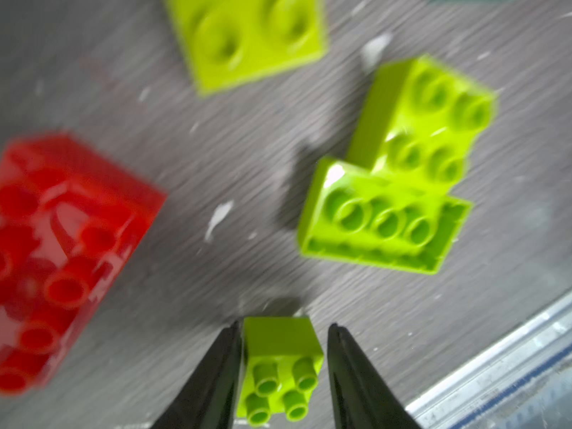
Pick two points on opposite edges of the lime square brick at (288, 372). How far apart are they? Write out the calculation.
Actual span ~ 2.7 cm
Edges: (245, 369), (318, 375)
Span in the image = sqrt((318 - 245)**2 + (375 - 369)**2) = 73 px
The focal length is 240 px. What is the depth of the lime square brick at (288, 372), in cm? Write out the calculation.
Depth = focal length * actual span / span in the image = 240 * 2.7 / 73 = 8.9 cm
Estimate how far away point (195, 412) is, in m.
0.062
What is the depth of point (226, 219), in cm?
8.6
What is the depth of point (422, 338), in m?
0.140
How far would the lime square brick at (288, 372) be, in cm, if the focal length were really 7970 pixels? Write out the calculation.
Depth = focal length * actual span / span in the image = 7970 * 2.7 / 73 = 294.8 cm
